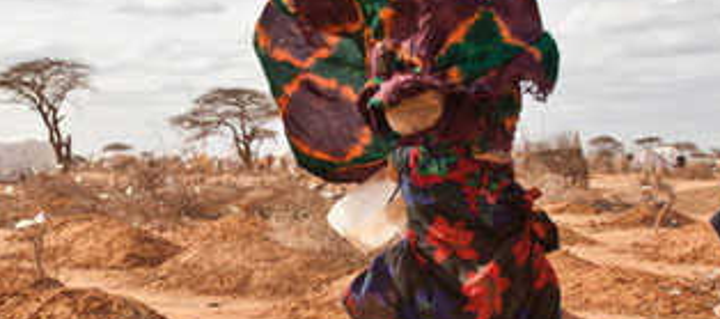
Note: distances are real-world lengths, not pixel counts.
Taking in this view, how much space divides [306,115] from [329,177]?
0.23 m

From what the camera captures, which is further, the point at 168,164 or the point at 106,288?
the point at 168,164

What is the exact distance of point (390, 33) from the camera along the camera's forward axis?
4.60 m

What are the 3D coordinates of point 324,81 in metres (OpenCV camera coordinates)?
(-0.12, -0.27, 4.93)

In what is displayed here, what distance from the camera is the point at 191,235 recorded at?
622 inches

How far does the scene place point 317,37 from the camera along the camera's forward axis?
196 inches

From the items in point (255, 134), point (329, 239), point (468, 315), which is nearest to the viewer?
point (468, 315)

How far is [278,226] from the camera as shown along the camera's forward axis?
1392 cm

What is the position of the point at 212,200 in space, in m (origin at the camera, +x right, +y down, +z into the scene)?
(-2.10, 0.59, 20.07)

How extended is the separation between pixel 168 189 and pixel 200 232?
5.07m

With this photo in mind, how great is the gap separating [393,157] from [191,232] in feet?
38.1

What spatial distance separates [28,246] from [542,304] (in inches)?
444

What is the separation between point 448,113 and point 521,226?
42 cm

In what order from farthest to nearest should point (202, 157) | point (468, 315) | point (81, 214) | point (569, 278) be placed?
point (202, 157), point (81, 214), point (569, 278), point (468, 315)

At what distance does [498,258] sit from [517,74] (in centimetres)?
58

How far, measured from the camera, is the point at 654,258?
13.7 metres

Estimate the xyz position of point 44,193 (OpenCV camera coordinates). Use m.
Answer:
(-4.45, 0.49, 19.95)

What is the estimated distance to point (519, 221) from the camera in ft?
14.6

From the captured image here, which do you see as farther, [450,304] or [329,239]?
[329,239]

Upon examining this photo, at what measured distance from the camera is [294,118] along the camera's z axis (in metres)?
4.99

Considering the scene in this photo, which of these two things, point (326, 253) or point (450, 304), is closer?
point (450, 304)

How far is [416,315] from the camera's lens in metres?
4.48

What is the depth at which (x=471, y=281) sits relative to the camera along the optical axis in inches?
173
